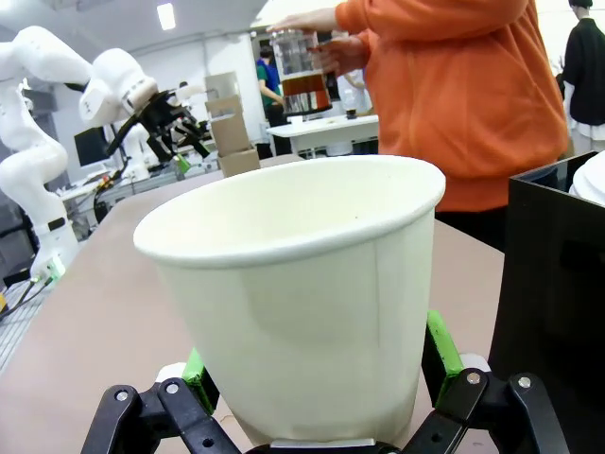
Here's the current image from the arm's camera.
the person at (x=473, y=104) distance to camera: 41 centimeters
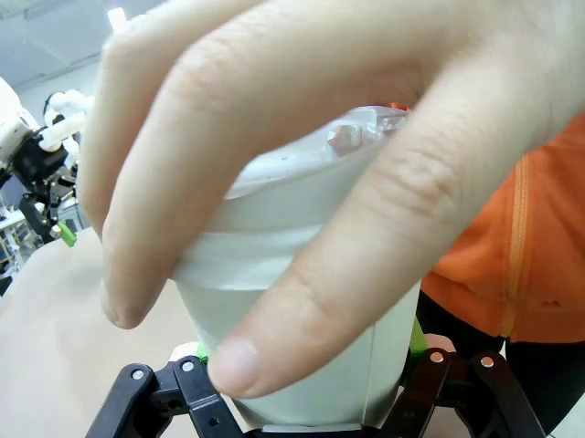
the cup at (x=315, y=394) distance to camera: 8 centimeters
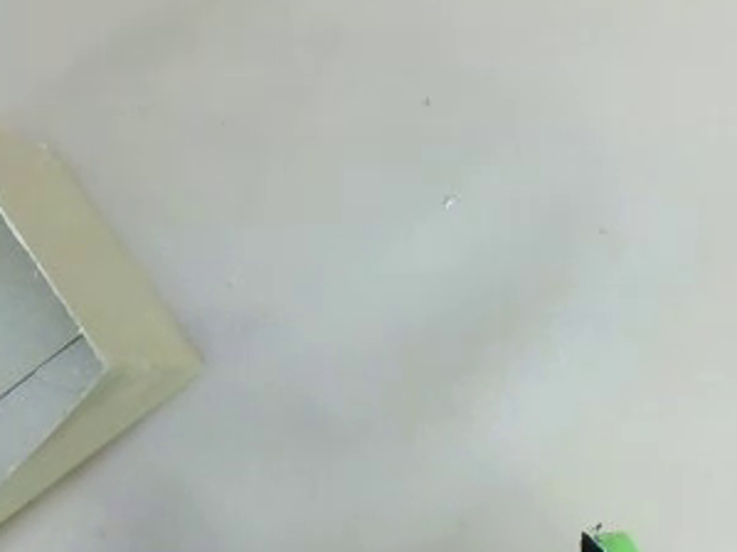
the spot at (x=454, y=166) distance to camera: 24 centimeters
